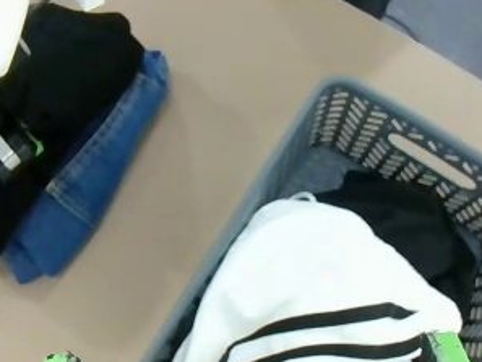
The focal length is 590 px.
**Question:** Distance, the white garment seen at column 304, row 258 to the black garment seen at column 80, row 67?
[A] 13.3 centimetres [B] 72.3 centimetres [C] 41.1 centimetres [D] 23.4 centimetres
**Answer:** [D] 23.4 centimetres

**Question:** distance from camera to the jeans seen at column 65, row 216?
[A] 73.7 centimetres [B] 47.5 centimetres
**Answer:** [B] 47.5 centimetres

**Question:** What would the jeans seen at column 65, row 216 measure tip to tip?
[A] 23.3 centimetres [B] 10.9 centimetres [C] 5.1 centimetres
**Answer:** [A] 23.3 centimetres

